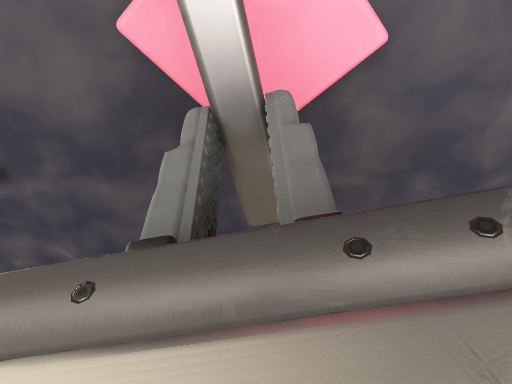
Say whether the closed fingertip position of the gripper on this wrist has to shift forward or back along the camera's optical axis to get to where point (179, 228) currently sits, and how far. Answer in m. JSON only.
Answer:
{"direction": "back", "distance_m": 0.057}

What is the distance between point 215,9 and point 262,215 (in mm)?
93

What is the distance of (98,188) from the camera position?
257 mm

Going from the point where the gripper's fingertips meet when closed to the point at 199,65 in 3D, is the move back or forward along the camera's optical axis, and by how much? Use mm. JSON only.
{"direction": "back", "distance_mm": 19}

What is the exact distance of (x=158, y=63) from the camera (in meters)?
0.186

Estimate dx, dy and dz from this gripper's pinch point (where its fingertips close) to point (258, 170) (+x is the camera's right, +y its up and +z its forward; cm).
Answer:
(0.7, -2.1, 0.8)

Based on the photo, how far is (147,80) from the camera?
0.206 m

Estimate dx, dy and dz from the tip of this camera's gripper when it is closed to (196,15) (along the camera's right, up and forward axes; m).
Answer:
(-0.014, 0.029, -0.031)

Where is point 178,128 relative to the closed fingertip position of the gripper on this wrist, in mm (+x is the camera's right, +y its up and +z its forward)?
(-44, 10, 78)

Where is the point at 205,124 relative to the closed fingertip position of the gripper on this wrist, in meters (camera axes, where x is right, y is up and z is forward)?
(-0.013, -0.005, -0.017)

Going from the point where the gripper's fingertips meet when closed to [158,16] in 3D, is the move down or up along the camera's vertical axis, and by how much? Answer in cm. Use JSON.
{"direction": "up", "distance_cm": 5.4}

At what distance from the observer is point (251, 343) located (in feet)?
0.167

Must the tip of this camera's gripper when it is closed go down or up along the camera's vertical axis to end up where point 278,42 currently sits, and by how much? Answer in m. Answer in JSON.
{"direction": "up", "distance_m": 0.046}

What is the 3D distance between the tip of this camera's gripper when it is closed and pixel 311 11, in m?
0.069

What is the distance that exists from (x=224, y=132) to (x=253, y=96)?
20 millimetres

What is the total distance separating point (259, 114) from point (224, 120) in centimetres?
1.4

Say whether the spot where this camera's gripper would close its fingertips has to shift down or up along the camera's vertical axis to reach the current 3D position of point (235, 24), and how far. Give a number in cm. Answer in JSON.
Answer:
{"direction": "up", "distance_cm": 2.7}

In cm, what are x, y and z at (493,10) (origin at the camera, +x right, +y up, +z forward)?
(12.6, 9.6, 18.8)

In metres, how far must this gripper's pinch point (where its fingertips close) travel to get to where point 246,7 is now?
0.061

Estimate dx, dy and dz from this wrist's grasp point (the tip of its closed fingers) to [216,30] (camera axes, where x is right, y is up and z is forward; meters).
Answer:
(-0.008, 0.025, -0.028)
